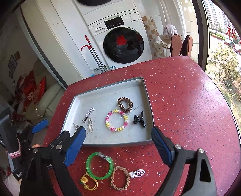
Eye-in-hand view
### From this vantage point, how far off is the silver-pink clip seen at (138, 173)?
0.148 m.

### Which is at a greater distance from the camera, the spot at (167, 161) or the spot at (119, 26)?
The spot at (119, 26).

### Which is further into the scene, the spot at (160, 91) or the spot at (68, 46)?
The spot at (68, 46).

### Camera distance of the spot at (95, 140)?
0.241 m.

